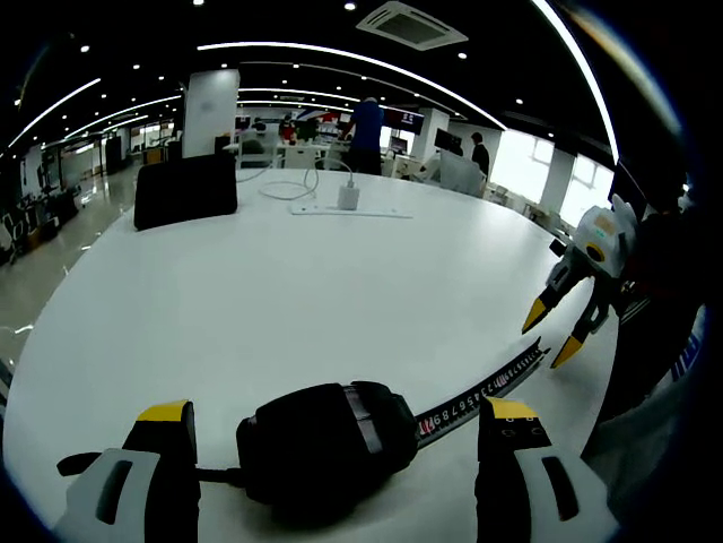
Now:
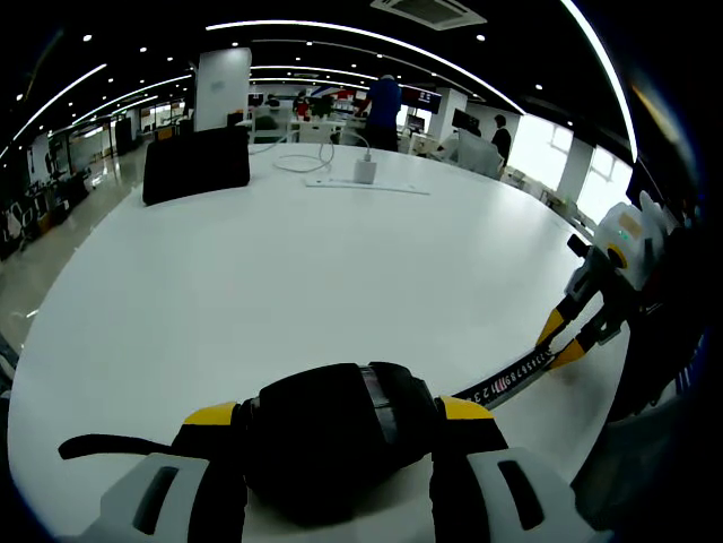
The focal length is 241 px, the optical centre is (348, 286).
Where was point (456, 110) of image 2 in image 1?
[439, 130]
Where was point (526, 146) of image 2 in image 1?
[509, 161]
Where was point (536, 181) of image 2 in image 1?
[518, 195]
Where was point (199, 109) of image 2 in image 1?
[187, 130]
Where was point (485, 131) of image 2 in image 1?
[465, 150]
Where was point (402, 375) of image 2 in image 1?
[382, 392]
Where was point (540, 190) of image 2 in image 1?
[523, 204]
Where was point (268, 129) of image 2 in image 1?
[254, 153]
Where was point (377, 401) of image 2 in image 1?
[359, 414]
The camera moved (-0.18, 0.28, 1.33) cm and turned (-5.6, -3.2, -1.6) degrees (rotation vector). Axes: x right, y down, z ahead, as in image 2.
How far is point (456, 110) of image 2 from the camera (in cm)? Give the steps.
In image 1: (439, 130)
Lens distortion: too large to triangulate
Depth ≈ 293.9 cm
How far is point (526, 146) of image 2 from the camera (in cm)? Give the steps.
In image 1: (509, 161)
Lens distortion: too large to triangulate
Depth ≈ 371.6 cm
